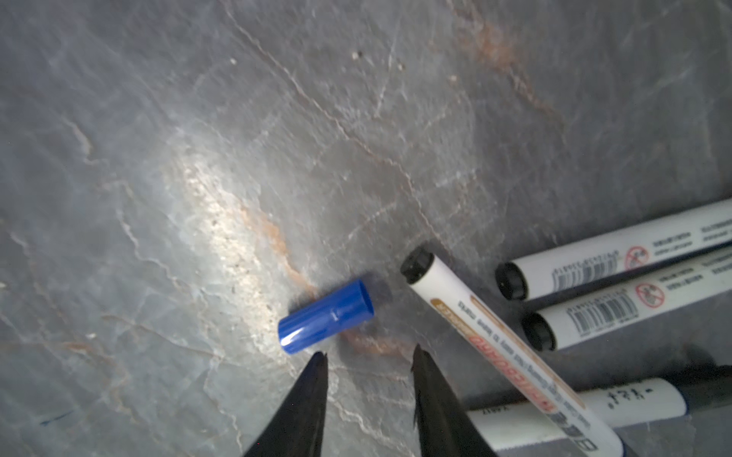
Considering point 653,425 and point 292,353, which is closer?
point 292,353

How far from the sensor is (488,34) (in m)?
0.086

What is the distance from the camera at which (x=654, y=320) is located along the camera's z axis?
0.114m

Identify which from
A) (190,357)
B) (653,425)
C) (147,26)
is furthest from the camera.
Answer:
(653,425)

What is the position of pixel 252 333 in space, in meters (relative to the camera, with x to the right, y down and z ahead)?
(-0.048, 0.043, 0.103)

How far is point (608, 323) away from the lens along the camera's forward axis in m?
0.096

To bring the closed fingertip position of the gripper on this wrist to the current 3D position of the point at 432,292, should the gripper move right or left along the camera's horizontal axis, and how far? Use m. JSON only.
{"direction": "right", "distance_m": 0.022}

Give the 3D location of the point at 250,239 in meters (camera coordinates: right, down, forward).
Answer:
(-0.045, 0.007, 0.096)

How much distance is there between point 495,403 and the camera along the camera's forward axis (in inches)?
4.61

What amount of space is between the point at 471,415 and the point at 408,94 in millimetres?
126

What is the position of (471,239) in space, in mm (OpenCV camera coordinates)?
(39, 7, 101)

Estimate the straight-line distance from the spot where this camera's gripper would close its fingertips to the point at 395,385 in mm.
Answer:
28

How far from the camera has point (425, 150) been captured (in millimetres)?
93

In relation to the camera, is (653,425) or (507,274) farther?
(653,425)

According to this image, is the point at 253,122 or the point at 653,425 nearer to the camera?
the point at 253,122

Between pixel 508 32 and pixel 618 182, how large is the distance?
0.069 metres

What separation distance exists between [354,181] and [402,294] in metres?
0.047

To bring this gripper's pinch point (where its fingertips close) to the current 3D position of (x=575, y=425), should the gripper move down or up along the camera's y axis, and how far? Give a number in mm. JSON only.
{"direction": "down", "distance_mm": 19}

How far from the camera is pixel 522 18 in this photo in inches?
3.38

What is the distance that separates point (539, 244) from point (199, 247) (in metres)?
0.131

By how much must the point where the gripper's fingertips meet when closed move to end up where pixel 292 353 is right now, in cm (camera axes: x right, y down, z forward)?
(-2.9, -0.3, 0.3)

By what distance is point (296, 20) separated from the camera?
0.082 metres

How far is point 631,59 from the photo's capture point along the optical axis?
9.1 cm

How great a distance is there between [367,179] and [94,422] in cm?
14.8

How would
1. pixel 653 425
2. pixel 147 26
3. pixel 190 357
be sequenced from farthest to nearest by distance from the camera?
pixel 653 425 > pixel 190 357 > pixel 147 26

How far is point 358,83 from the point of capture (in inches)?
3.42

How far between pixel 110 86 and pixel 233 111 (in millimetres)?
38
